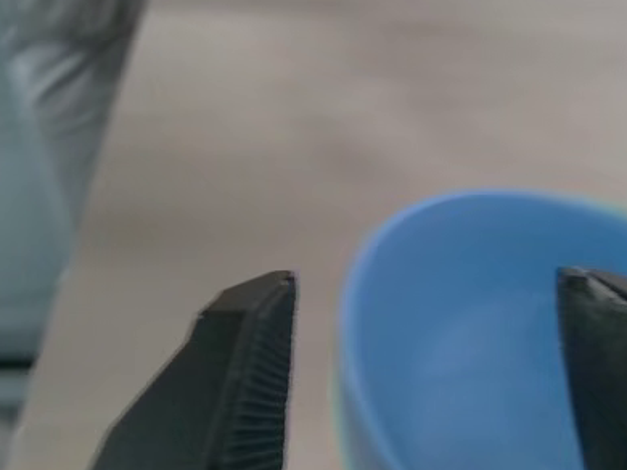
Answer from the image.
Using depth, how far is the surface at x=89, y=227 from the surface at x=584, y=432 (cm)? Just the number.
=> 24.1
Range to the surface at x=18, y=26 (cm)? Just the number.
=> 89.4
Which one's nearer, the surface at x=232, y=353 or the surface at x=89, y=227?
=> surface at x=232, y=353
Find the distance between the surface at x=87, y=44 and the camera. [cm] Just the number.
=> 89.7
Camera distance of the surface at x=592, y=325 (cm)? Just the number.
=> 8.5
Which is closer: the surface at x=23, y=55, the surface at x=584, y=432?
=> surface at x=584, y=432
